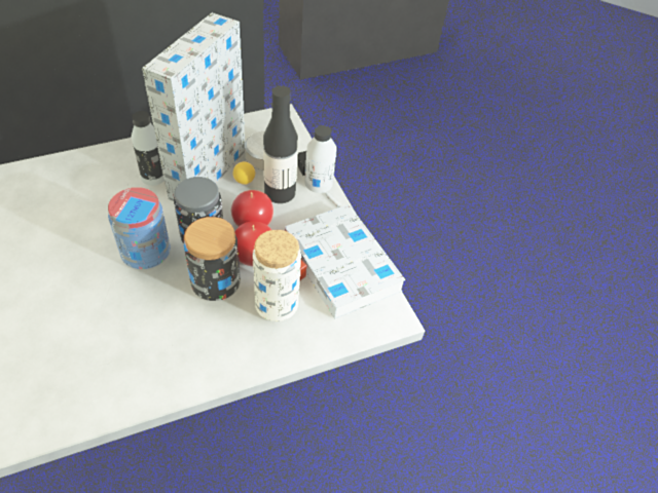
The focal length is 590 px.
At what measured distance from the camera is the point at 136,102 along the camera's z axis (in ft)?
4.58

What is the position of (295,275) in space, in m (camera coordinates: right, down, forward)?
(-0.049, 0.043, 0.869)

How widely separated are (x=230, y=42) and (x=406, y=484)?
1.15 m

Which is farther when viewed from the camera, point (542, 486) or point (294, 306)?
point (542, 486)

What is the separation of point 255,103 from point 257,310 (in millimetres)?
768

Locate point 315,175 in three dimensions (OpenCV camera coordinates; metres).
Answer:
(-0.026, -0.132, 1.098)

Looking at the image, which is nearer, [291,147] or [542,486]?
[291,147]

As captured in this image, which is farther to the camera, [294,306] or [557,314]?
[557,314]

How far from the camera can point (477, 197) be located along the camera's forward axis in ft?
7.21

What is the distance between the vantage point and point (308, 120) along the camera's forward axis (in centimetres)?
241.6

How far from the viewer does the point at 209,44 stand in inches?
36.41

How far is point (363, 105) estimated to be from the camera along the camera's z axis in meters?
2.50

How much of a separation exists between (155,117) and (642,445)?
1.51 metres

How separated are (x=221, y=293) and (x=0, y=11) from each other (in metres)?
0.74

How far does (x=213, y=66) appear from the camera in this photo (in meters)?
0.95

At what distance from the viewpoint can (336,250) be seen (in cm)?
100.4

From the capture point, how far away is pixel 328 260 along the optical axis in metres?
0.99

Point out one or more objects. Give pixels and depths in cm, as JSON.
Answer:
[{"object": "bottle", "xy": [146, 149], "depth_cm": 104.5}, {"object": "jar", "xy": [277, 274], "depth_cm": 84.2}, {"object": "book", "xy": [344, 261], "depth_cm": 99.0}]
